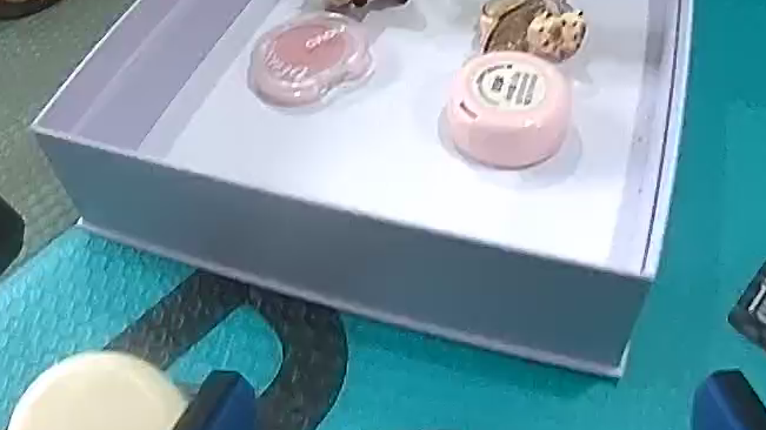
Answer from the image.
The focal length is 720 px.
Q1. Which way should the round pink case at (508, 109) slide to reach the nearer side edge of the photo, right or left?
A1. right

Q2. Is the round pink case at (508, 109) more or less of a hazard to an arm working on the left side of the view than to one on the right?
A2. less

